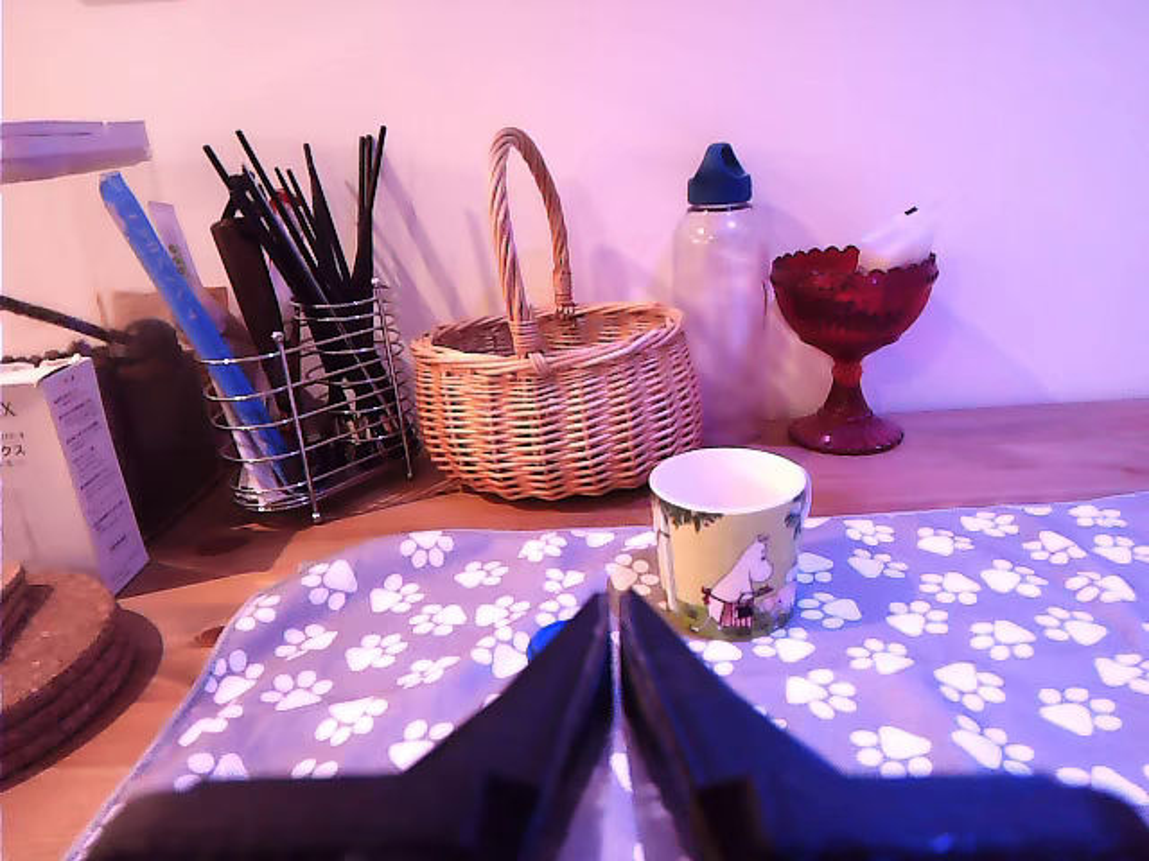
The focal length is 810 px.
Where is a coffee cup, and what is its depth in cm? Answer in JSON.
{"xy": [729, 542], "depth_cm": 38.3}
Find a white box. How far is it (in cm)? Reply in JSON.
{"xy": [69, 470], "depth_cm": 48.1}
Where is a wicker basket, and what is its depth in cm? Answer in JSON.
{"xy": [557, 400], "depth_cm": 55.1}
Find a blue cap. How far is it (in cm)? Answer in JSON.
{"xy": [720, 182], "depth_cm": 63.6}
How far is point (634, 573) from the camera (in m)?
0.48
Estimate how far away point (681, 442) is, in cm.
58.8
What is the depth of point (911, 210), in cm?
64.6
